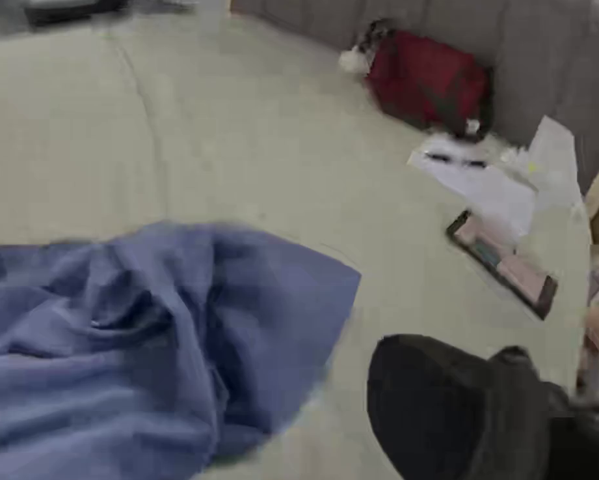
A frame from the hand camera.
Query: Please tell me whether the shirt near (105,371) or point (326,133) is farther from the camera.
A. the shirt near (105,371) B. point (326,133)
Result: B
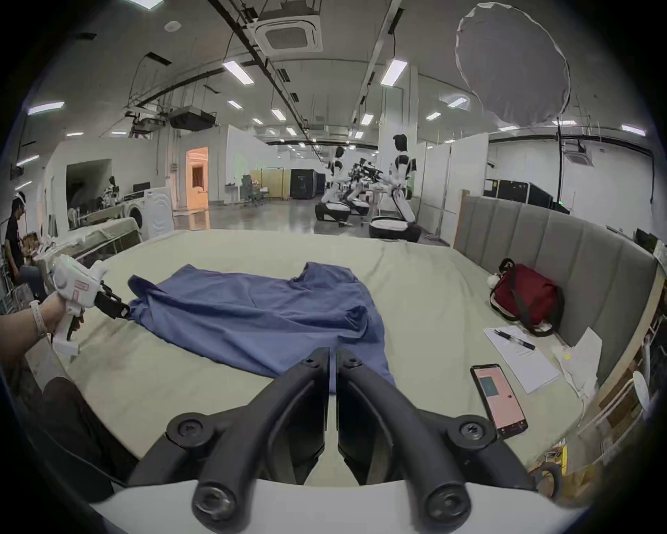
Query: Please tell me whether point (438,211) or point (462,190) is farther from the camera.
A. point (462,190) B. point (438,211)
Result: B
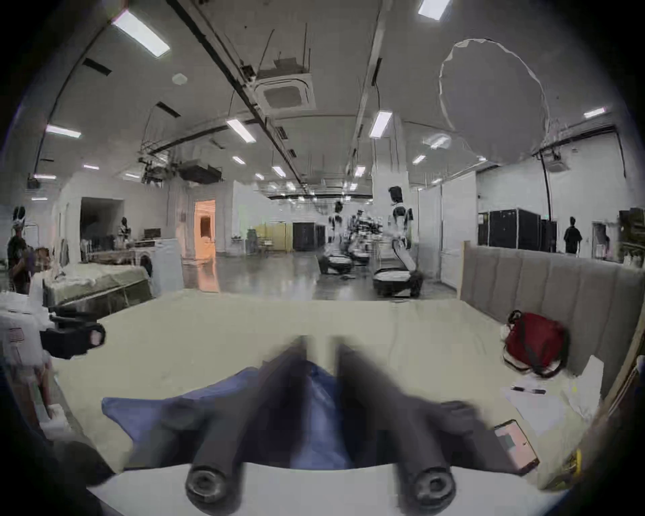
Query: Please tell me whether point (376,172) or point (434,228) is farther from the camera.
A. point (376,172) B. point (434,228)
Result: A
